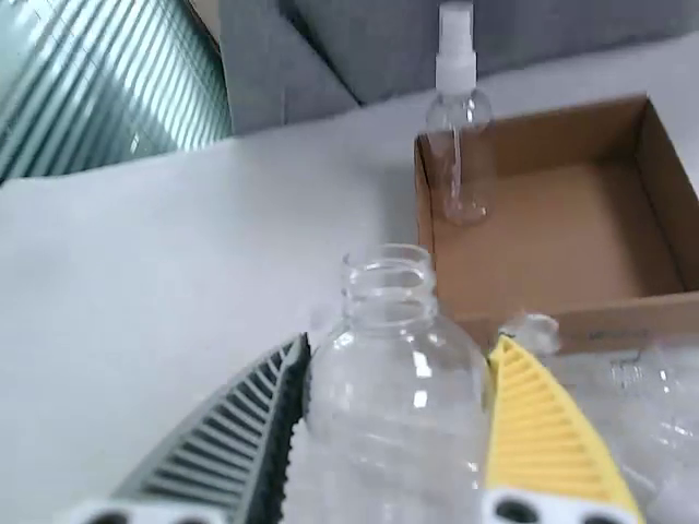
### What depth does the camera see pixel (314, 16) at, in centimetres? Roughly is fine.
37 centimetres

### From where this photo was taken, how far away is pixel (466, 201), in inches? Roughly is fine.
14 inches

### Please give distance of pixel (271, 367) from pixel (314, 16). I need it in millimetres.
331 millimetres

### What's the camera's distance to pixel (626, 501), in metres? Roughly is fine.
0.07 metres

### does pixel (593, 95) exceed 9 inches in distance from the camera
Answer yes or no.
yes

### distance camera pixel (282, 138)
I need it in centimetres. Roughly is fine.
47 centimetres

